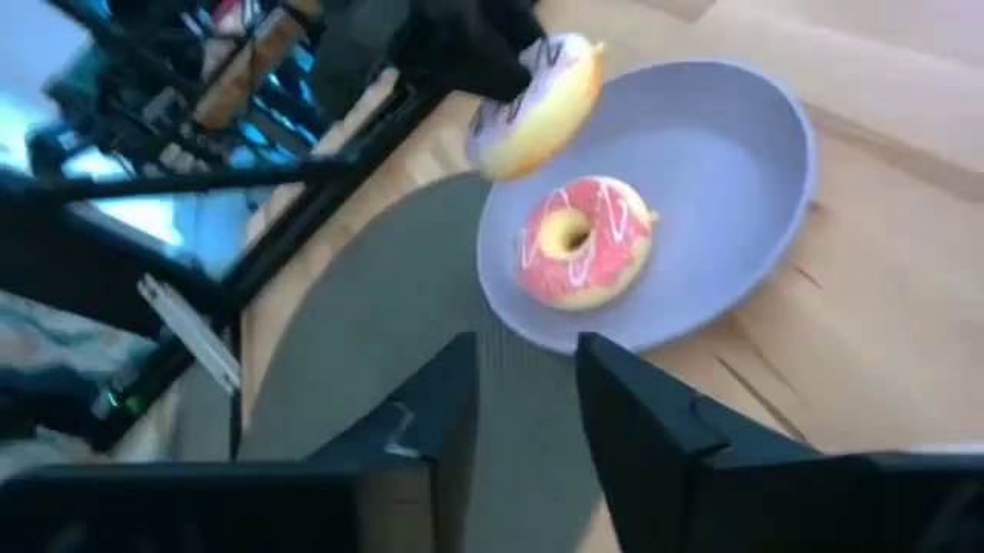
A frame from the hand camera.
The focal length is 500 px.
Comparing how far the yellow donut near (x=520, y=132) and the red donut near (x=586, y=235) are from the camera, the nearer is the yellow donut.
The real width of the red donut near (x=586, y=235) is roughly 8.0 cm.
